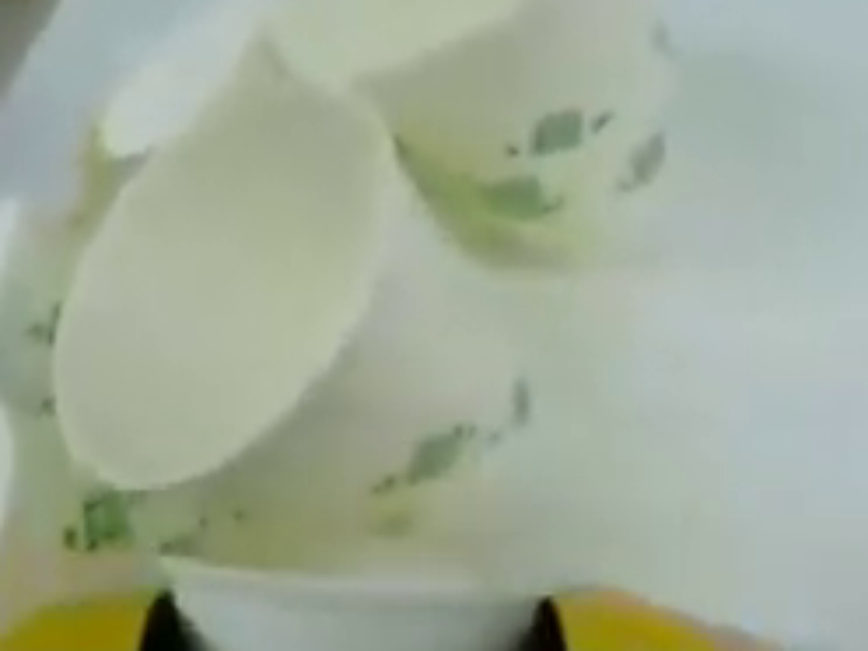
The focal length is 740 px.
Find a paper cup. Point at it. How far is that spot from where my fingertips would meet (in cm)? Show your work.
Where the fingertips would meet: at (406, 573), depth ≈ 12.8 cm
Paper cup: at (281, 341), depth ≈ 10.3 cm
Ahead = object depth - fingertip depth = 10.3 - 12.8 = -2.5 cm
Right of the fingertips ≈ -2.0 cm
Down from the fingertips ≈ -4.6 cm
Distance = √(ahead² + right² + down²) = √((-2.5)² + (-2.0)² + (-4.6)²) = 5.6 cm
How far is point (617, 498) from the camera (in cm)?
13.7
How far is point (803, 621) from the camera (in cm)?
10.3
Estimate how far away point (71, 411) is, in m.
0.119
